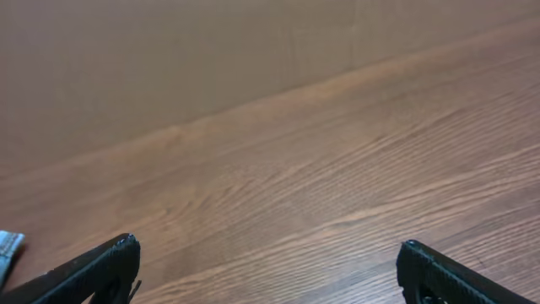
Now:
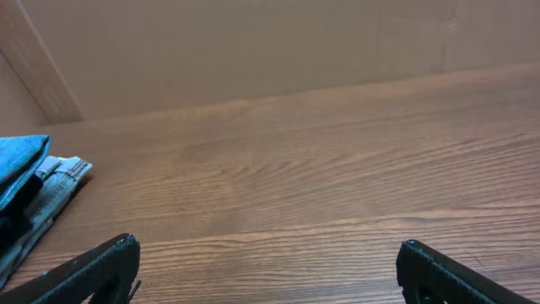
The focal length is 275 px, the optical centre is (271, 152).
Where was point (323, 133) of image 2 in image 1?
[257, 151]
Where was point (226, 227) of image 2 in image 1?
[181, 270]
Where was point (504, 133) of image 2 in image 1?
[404, 125]
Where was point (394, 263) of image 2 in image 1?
[329, 269]
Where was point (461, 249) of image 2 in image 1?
[378, 243]
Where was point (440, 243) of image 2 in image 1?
[362, 242]
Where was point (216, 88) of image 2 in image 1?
[145, 118]
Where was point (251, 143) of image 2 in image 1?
[191, 174]
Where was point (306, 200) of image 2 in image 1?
[250, 225]
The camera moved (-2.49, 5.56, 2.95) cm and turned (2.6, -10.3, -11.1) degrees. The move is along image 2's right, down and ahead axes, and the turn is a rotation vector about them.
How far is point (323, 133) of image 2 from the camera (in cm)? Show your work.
Match in image 1: (257, 151)
Lens distortion: small
With the camera's turn undone = (257, 151) rotated by (-2.6, 10.3, 11.1) degrees = (306, 166)
Shift in y = 166 − 133 = 33 px
Pixels from centre = 166 − 152 = 14 px
Depth = (focal length × move down − pixels from centre × move ahead) ÷ shift = (275 × 5.56 − 14 × 2.95) ÷ 33 = (1529 − 41.3) ÷ 33 = 1487.7 ÷ 33 = 45.1 cm
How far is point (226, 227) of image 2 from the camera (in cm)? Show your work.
Match in image 1: (181, 270)
Lens distortion: small
With the camera's turn undone = (181, 270) rotated by (-2.6, 10.3, 11.1) degrees = (211, 264)
Shift in y = 264 − 227 = 37 px
Pixels from centre = 264 − 152 = 112 px
Depth = (focal length × move down − pixels from centre × move ahead) ÷ shift = (275 × 5.56 − 112 × 2.95) ÷ 37 = (1529 − 330.4) ÷ 37 = 1198.6 ÷ 37 = 32.4 cm
